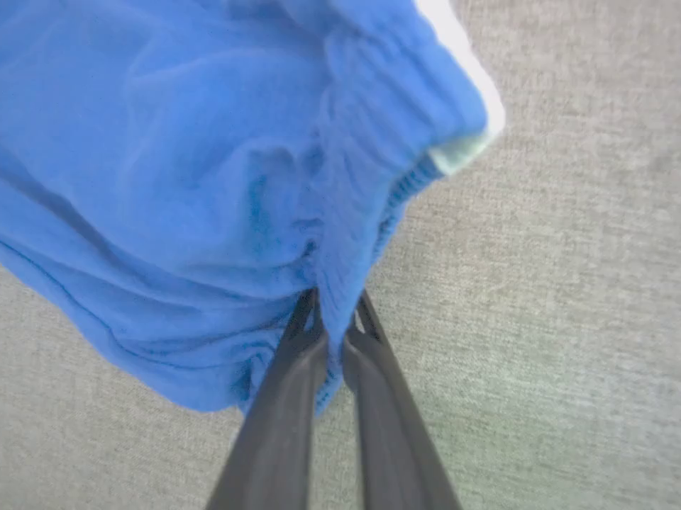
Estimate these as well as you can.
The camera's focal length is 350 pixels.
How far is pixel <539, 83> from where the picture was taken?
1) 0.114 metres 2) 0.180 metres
1

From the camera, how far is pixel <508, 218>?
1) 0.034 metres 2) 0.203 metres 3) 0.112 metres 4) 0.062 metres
3

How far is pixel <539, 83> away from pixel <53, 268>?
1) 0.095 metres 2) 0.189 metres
2

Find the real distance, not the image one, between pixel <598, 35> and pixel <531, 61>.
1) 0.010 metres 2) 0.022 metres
2

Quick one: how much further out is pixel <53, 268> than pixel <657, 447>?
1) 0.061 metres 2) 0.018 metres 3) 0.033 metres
3

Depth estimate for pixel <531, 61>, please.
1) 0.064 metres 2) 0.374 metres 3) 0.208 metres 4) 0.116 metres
4

